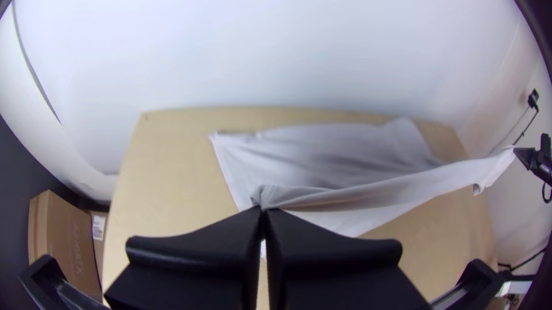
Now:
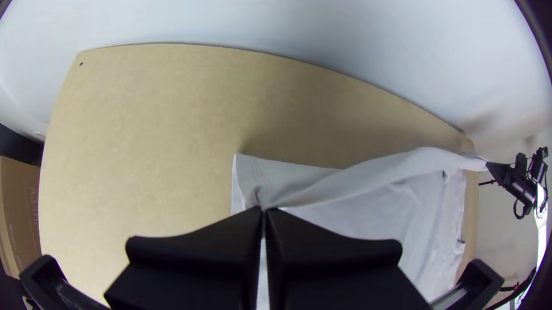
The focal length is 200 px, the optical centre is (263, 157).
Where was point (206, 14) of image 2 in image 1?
[214, 89]
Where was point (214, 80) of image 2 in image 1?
[223, 122]
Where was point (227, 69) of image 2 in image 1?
[230, 116]
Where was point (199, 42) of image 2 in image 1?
[213, 105]
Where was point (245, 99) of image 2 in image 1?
[240, 128]
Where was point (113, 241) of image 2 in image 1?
[169, 197]
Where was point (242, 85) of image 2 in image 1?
[237, 122]
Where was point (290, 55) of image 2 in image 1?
[264, 104]
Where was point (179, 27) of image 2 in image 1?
[202, 97]
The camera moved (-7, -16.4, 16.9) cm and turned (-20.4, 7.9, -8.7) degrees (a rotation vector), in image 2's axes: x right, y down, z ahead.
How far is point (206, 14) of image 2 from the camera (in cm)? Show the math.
In image 1: (214, 89)
Lens distortion: too large to triangulate
Estimated depth: about 18.7 cm
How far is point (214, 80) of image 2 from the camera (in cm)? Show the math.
In image 1: (223, 122)
Lens distortion: too large to triangulate
Estimated depth: about 21.8 cm
